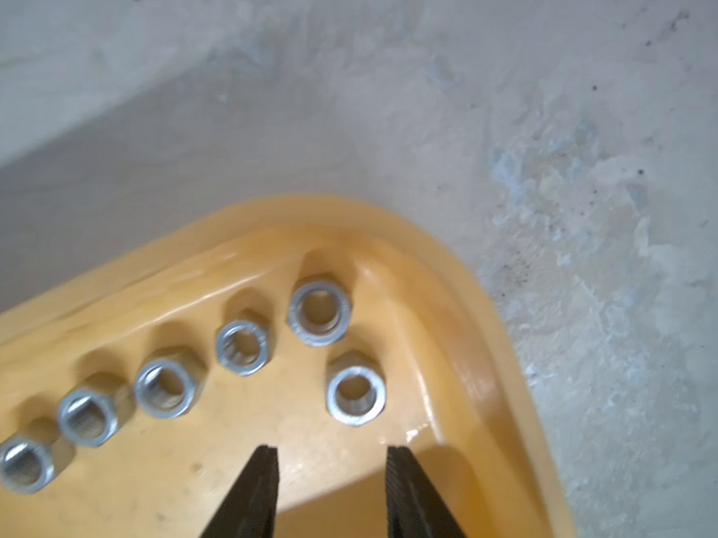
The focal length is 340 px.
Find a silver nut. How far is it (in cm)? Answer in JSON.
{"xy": [34, 456], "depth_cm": 14.6}
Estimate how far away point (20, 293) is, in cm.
14.3
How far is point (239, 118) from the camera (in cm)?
13.2
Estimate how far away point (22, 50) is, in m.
0.128
